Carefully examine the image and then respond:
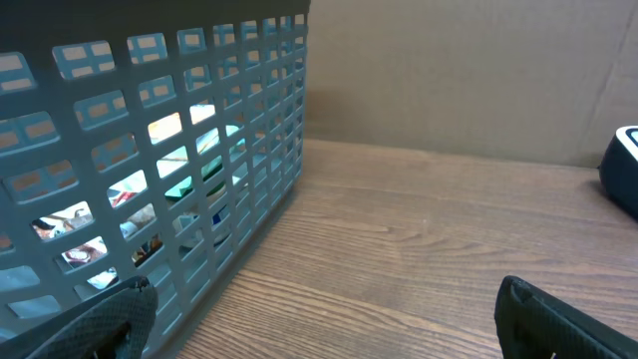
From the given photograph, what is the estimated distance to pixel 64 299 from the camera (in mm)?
161

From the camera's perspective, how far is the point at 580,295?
0.996 ft

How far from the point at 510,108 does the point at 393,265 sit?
0.367 meters

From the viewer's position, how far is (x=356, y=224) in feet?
1.367

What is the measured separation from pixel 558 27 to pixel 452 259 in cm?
38.3

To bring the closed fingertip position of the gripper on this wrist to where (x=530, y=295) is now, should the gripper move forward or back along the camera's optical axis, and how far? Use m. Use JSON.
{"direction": "back", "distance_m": 0.018}

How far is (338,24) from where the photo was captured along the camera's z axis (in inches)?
22.68

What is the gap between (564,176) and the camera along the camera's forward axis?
0.500 m

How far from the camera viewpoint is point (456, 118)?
57.4 cm

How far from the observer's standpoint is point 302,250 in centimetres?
37.9

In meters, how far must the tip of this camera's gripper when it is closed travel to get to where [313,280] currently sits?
0.252

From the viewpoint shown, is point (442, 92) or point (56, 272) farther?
point (442, 92)

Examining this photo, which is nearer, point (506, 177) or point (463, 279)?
point (463, 279)

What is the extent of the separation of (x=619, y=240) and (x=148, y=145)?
0.486 metres

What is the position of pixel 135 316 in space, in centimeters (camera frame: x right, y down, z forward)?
(-4.9, 3.6, 8.4)

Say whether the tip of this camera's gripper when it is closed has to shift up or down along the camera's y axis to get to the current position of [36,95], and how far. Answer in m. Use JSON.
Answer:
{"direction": "up", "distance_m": 0.068}

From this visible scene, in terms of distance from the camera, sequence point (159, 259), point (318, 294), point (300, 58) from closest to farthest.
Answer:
point (159, 259)
point (318, 294)
point (300, 58)

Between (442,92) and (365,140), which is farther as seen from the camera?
(365,140)

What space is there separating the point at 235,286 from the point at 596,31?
582mm

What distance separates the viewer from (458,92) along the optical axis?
0.553 meters

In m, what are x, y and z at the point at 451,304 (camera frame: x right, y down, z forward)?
(0.122, 0.116, 0.301)

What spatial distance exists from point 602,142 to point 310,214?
0.475m

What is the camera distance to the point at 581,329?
64mm

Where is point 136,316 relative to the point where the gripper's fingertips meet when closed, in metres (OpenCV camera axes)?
(-0.048, 0.002, -0.010)

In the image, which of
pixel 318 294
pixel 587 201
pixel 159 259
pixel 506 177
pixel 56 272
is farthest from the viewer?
pixel 506 177

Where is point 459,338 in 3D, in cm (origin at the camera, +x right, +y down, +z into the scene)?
(11.6, 13.3, 27.1)

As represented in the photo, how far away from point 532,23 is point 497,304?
53.6 cm
